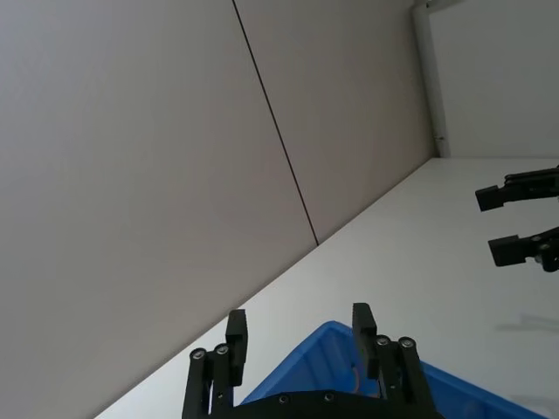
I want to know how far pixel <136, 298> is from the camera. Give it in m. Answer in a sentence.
By my estimate, pixel <136, 298> is 0.485 metres from the camera.
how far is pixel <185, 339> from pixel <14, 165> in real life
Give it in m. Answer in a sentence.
A string stretched from pixel <14, 165> to pixel <185, 339> would measure 0.333 metres.
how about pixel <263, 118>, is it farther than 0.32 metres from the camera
Yes.
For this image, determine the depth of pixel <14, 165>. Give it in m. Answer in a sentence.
The depth of pixel <14, 165> is 0.387 metres.
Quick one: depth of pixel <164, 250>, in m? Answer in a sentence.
Looking through the camera, pixel <164, 250> is about 0.502 metres away.
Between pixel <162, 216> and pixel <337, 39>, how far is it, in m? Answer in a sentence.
Measured point to point, pixel <337, 39> and pixel <162, 216> are 0.456 metres apart.
